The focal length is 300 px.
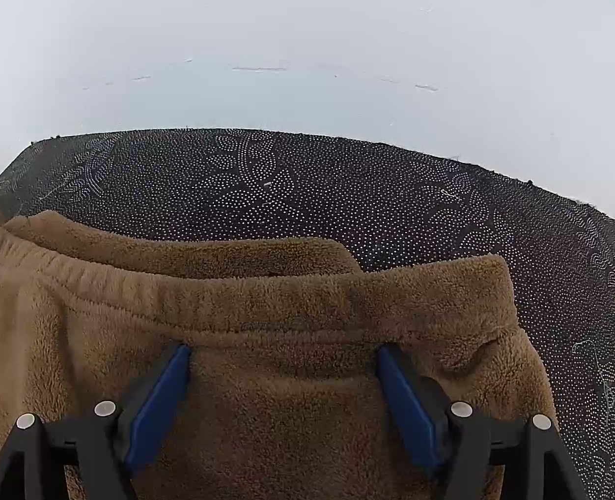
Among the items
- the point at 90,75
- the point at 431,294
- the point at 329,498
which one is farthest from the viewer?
the point at 90,75

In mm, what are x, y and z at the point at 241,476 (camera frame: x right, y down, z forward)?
(-19, 71, 74)

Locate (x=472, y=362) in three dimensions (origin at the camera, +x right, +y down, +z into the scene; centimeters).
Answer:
(5.9, 3.8, 9.0)

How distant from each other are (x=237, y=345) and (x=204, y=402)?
0.078 ft

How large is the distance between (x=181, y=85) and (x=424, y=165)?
21.5 cm

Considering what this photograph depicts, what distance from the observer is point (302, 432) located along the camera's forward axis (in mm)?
84

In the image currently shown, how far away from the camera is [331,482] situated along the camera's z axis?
7.3 centimetres

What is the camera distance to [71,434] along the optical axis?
49 millimetres

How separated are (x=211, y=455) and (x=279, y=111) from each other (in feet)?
0.79

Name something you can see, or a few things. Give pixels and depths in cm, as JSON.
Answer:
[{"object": "ribbed hem", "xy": [230, 300], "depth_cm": 10.7}]

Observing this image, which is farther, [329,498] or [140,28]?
[140,28]

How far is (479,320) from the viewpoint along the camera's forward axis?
0.09 m

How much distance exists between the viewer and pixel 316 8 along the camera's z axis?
164 millimetres

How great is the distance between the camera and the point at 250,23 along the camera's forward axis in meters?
0.18

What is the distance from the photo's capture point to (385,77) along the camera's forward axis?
19.9 cm

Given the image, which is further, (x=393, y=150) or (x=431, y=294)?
(x=393, y=150)

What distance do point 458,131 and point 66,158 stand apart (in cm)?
36.7

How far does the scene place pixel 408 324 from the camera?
10.0 centimetres
